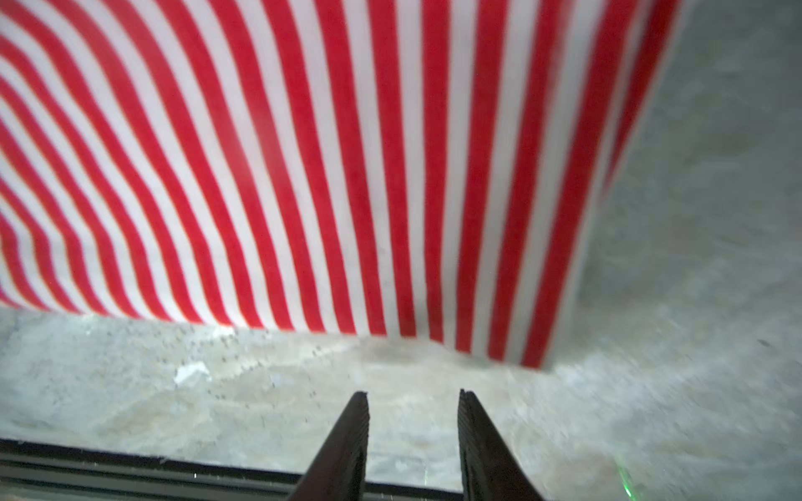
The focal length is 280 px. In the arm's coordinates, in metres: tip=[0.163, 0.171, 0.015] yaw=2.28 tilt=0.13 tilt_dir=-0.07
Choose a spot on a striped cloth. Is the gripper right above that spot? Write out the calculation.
Striped cloth: at (318, 165)
Where the gripper would land: (412, 367)
Error right in the picture ≈ -0.023 m
Error up in the picture ≈ 0.072 m
Picture right, in the arm's axes = (cos(yaw), sin(yaw)) = (cos(2.28), sin(2.28)) = (-0.651, 0.759)
Picture up, in the arm's axes = (-sin(yaw), cos(yaw)) = (-0.759, -0.651)
Move = error right × picture right + error up × picture up = -0.023 × (-0.651, 0.759) + 0.072 × (-0.759, -0.651) = (-0.040, -0.064) m
Target = tip + move = (0.163, 0.171) + (-0.040, -0.064) = (0.123, 0.107) m
Distance to move = √((-0.040)² + (-0.064)²) = 0.075 m
Lined up (within 0.02 m)? 0.075 ≥ 0.02, so no
